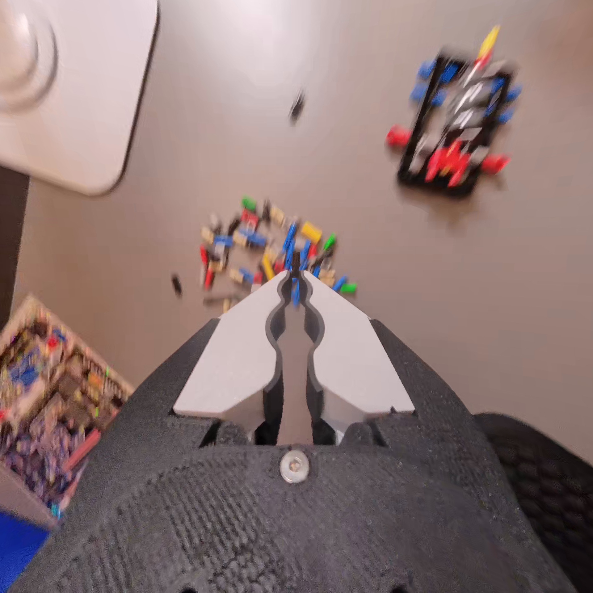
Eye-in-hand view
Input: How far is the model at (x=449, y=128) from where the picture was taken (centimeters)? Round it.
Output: 16 cm, roughly.
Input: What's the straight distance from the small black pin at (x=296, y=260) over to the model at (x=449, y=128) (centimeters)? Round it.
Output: Around 13 cm.
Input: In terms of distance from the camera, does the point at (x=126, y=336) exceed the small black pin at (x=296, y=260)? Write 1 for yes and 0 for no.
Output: 1
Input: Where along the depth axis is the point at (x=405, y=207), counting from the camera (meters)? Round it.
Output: 0.20 m, roughly.
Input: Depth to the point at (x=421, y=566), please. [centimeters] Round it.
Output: Approximately 4 cm.
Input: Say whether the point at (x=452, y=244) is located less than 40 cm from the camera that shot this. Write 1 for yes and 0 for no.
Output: 1
